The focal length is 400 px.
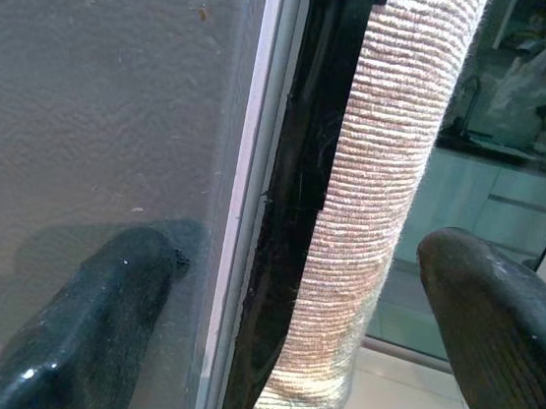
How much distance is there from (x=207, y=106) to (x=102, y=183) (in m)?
0.03

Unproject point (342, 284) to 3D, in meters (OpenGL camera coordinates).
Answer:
(0.019, -0.022, -0.108)

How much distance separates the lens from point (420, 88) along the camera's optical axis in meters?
0.09

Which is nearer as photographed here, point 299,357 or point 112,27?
point 112,27

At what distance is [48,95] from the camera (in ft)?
0.30

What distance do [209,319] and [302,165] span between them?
0.172ft

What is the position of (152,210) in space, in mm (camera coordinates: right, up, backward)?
(-30, -2, -99)

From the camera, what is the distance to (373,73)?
3.32 inches

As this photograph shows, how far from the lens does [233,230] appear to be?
9.9 cm

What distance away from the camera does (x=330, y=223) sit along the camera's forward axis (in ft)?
0.32

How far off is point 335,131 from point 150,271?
50 mm

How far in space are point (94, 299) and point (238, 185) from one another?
4.2cm

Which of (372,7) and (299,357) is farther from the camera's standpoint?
(299,357)

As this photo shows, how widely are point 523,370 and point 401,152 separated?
2.09 inches

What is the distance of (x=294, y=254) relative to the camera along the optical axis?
0.10 metres

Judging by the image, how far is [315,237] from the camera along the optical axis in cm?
9.9

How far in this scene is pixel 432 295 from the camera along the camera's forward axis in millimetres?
94

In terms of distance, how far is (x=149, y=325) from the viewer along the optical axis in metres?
0.09

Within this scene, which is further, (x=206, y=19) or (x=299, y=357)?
(x=299, y=357)

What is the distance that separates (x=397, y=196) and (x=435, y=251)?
18 millimetres

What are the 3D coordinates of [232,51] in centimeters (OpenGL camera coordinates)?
(-0.9, 3.2, -8.4)
